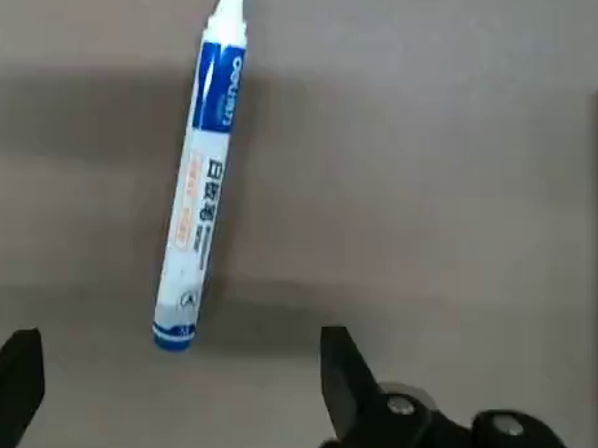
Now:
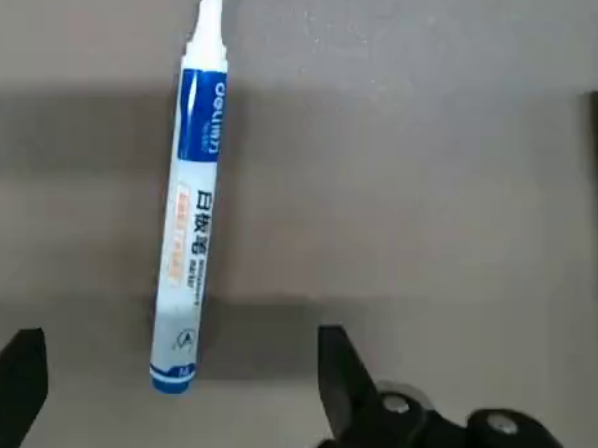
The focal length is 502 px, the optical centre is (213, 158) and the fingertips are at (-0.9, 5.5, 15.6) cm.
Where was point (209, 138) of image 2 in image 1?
[224, 110]
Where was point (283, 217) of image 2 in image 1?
[290, 197]
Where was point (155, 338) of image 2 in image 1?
[159, 298]
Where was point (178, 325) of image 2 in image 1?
[182, 287]
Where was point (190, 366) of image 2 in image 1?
[191, 326]
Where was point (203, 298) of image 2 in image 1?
[207, 264]
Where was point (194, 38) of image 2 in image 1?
[216, 12]
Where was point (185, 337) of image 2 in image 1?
[188, 298]
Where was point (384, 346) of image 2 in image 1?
[379, 339]
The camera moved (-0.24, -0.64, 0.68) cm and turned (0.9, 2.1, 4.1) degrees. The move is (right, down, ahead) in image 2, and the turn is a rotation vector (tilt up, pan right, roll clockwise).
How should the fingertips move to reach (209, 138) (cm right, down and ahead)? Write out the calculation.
Match in image 1: (224, 110)
Lens distortion: small
Corrected for the turn = (224, 110) rotated by (-0.9, -2.1, -4.1) degrees = (202, 118)
Parallax in y = 118 - 138 = -20 px
Pixels from centre = 118 - 158 = -40 px
Depth = (focal length * move down - pixels from centre * move ahead) / parallax = (502 * (-0.64) - (-40) * 0.68) / (-20) = (-321.28 - (-27.2)) / (-20) = -294.08 / (-20) = 14.7 cm
Right of the camera = (x - centre x) * depth / focal length = (209 - 213) * 14.7 / 502 = -0.1 cm
Down from the camera = (y - centre y) * depth / focal length = (138 - 158) * 14.7 / 502 = -0.6 cm
From the fingertips = (right, down, depth) - fingertips = (-0.1, -0.6, 14.7) - (-0.9, 5.5, 15.6) = (0.8, -6.1, -0.9) cm
Would closing now pinch that exact spot? no
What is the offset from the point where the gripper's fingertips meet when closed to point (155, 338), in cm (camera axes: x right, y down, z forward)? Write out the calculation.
Match in image 1: (159, 298)
Lens distortion: small
Corrected for the turn = (159, 298) rotated by (-0.9, -2.1, -4.1) degrees = (151, 311)
Parallax in y = 311 - 338 = -27 px
Pixels from centre = 311 - 158 = 153 px
Depth = (focal length * move down - pixels from centre * move ahead) / parallax = (502 * (-0.64) - 153 * 0.68) / (-27) = (-321.28 - 104.04) / (-27) = -425.32 / (-27) = 15.8 cm
Right of the camera = (x - centre x) * depth / focal length = (155 - 213) * 15.8 / 502 = -1.8 cm
Down from the camera = (y - centre y) * depth / focal length = (338 - 158) * 15.8 / 502 = 5.7 cm
From the fingertips = (right, down, depth) - fingertips = (-1.8, 5.7, 15.8) - (-0.9, 5.5, 15.6) = (-0.9, 0.2, 0.2) cm
Would closing now pinch that exact spot? yes
